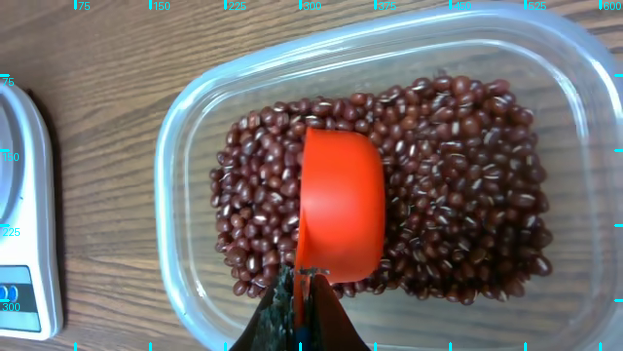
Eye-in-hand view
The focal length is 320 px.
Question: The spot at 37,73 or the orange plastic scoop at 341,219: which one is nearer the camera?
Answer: orange plastic scoop at 341,219

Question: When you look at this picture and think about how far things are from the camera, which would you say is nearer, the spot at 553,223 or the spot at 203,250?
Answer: spot at 553,223

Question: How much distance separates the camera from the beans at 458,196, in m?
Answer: 0.128

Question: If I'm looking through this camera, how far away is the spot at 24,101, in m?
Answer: 0.259

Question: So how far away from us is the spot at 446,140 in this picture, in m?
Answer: 0.127

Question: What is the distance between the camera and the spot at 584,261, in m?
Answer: 0.139

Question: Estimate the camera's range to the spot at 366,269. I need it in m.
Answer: 0.119

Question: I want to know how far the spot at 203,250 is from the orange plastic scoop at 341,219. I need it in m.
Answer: 0.134

